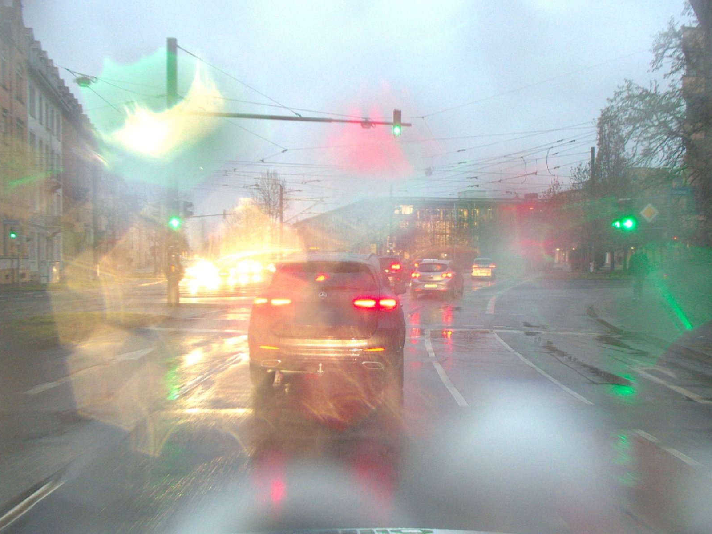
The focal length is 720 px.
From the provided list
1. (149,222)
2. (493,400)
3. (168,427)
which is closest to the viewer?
(168,427)

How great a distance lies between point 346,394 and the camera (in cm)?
756

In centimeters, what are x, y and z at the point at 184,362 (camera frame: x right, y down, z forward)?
(-178, 94, 746)

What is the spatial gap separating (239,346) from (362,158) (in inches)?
90.7

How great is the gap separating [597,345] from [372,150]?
26.5 ft

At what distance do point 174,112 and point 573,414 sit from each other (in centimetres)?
1798

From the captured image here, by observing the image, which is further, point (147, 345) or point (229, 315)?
point (147, 345)

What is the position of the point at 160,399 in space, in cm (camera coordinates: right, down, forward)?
(-209, 136, 766)

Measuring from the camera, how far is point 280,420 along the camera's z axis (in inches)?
298

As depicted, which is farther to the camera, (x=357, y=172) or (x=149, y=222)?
(x=149, y=222)

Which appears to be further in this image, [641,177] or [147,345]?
[641,177]

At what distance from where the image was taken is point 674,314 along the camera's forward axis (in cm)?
2042

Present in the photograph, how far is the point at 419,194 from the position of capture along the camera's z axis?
7.71 m

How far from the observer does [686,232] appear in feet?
75.5

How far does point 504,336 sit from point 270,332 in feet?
29.5

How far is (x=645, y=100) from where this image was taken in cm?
2240

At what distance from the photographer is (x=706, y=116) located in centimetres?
2488

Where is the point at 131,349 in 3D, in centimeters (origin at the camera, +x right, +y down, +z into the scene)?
(-380, 133, 1210)

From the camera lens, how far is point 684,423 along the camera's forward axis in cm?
705

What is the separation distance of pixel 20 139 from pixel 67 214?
20.6m

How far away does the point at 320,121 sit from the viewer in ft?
78.7

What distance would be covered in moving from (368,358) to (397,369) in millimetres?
326

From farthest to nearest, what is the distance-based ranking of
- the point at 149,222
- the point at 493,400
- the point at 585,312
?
1. the point at 149,222
2. the point at 585,312
3. the point at 493,400
